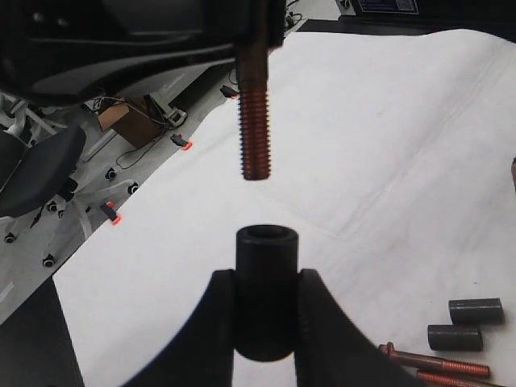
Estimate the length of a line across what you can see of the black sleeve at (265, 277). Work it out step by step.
Actual span ≈ 3.6 cm
Endpoints: (264, 361), (267, 225)
Span in the image = sqrt((267 - 264)^2 + (361 - 225)^2) = 136 px
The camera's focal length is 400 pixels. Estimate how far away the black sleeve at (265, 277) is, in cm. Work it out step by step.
Distance = focal length * actual span / span in the image = 400 * 3.6 / 136 = 10.6 cm
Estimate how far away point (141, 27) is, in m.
0.094
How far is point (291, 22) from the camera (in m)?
2.249
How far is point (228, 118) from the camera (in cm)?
63.9
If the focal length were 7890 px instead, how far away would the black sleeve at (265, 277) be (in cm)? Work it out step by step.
Distance = focal length * actual span / span in the image = 7890 * 3.6 / 136 = 208.9 cm
